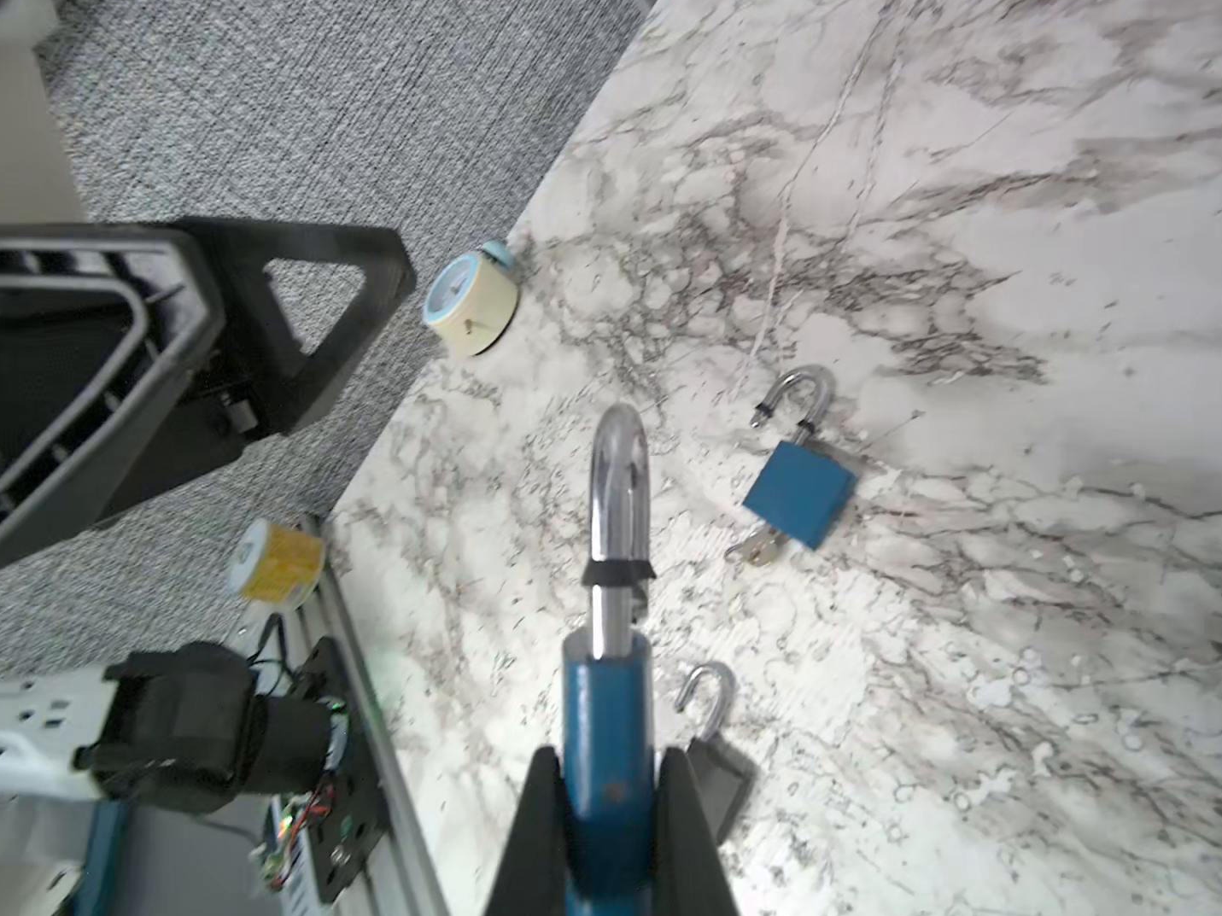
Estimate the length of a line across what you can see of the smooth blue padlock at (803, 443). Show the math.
Actual span ≈ 9.4 cm
Edge pixels: (786, 539), (818, 366)
Apparent span = √((818 - 786)² + (539 - 366)²) = 176 px
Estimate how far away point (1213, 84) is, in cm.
24.8
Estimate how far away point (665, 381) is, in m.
0.388
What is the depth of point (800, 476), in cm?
28.0
